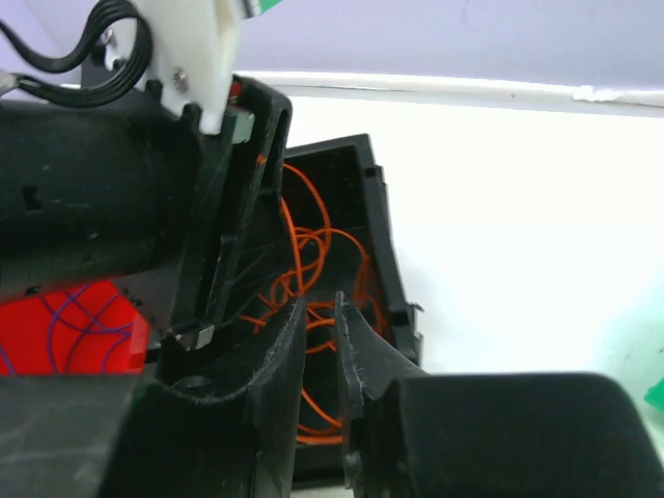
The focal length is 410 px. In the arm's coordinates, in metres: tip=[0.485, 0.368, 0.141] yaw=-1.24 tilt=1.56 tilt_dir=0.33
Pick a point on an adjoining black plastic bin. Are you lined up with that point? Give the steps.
Adjoining black plastic bin: pixel (344, 173)
Where the gripper would land if it went straight down: (364, 405)
Gap right in the image ≈ 0.005 m, ignoring height (the point only appears left of the landing spot because of the viewpoint)
Gap up in the image ≈ 0.117 m
Image right, in the arm's axes = (cos(yaw), sin(yaw)) = (cos(-1.24), sin(-1.24)) = (0.325, -0.946)
Image up, in the arm's axes = (-sin(yaw), cos(yaw)) = (0.946, 0.325)
Move = gap right · image right + gap up · image up = 0.005 · (0.325, -0.946) + 0.117 · (0.946, 0.325) = (0.112, 0.033) m
Goal = tip + move = (0.485, 0.368) + (0.112, 0.033) = (0.597, 0.401) m
Length of the move = √(0.112² + 0.033²) = 0.117 m
Lined up (within 0.02 m)? 0.117 ≥ 0.02, so no
